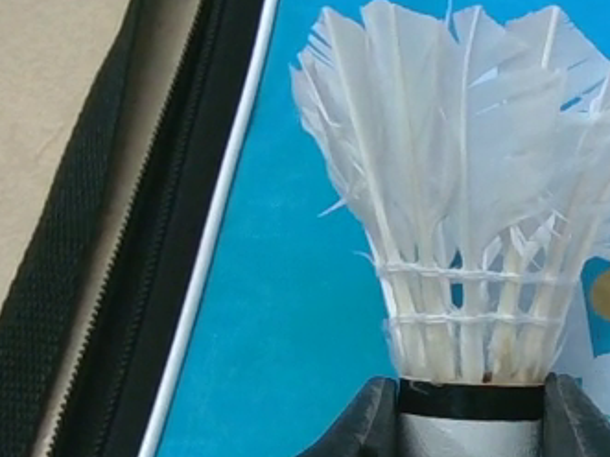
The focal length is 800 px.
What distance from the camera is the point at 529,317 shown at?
124mm

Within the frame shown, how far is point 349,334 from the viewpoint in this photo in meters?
0.171

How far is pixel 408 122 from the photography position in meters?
0.123

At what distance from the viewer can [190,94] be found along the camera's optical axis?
0.658 feet

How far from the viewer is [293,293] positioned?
17.7 centimetres

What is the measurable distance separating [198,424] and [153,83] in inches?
3.54

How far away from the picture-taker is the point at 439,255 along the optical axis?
124 mm

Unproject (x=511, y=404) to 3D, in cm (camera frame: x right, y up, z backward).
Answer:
(3.3, -2.9, -12.6)

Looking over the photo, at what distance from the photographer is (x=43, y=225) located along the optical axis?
204mm

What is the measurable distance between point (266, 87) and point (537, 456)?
0.357 feet

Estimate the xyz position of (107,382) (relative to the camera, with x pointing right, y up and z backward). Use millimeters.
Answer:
(-41, -33, -179)

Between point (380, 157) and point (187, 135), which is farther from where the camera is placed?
point (187, 135)

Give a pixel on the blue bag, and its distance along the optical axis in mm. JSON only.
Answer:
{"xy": [292, 316], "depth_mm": 175}

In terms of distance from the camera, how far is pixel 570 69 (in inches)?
4.82

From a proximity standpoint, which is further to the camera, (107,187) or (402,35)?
(107,187)

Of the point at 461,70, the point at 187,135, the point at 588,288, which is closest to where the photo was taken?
the point at 461,70

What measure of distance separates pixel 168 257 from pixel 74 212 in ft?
0.096

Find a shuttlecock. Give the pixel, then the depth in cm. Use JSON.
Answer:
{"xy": [485, 187], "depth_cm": 12.2}
